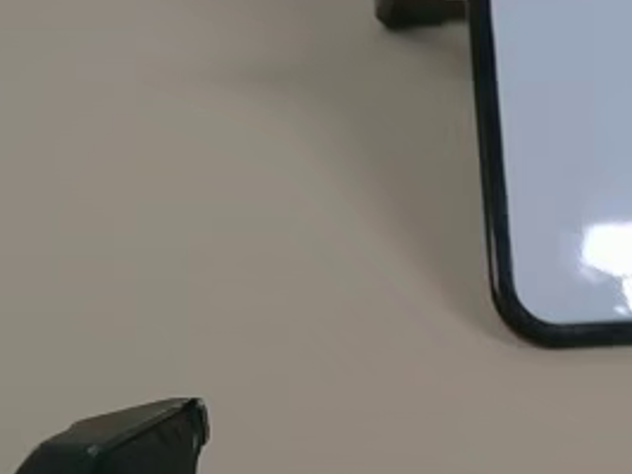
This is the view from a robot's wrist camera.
### What depth would a depth sensor at the camera report for pixel (311, 103) (centimeters)? Round it.
around 26 centimetres

### Estimate the camera's range to pixel (592, 189). [centimeters] Round it.
around 19 centimetres

### Check which of pixel (456, 267) and pixel (313, 129) is farther from the camera.
pixel (313, 129)

### the depth at pixel (196, 418) (centimeters)? Round it.
around 10 centimetres

### camera to pixel (506, 79) distance pls
[centimeters] Round it.
around 20 centimetres

